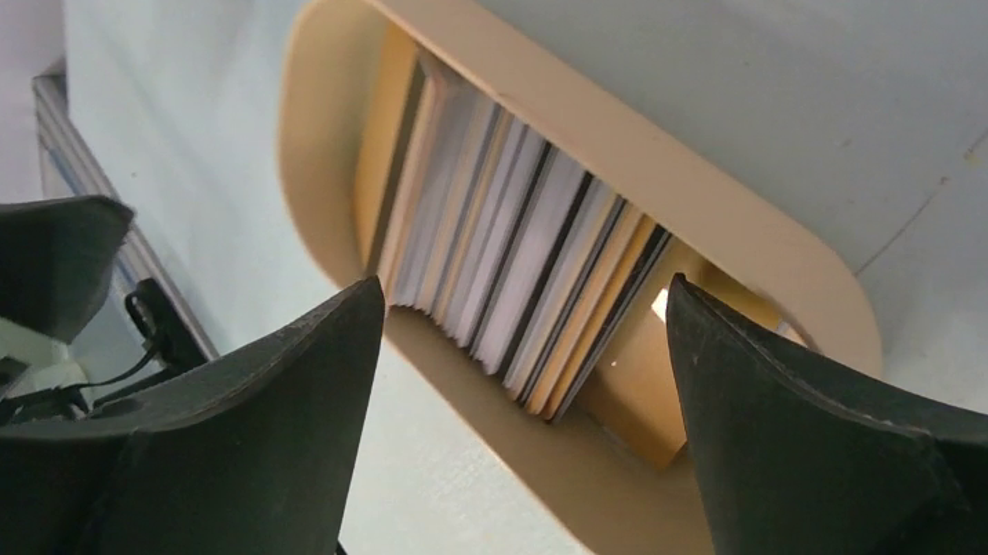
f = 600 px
Prompt: how much further does the gripper need to advance to be level with the credit cards at column 518, row 251
Response: Approx. 0.014 metres

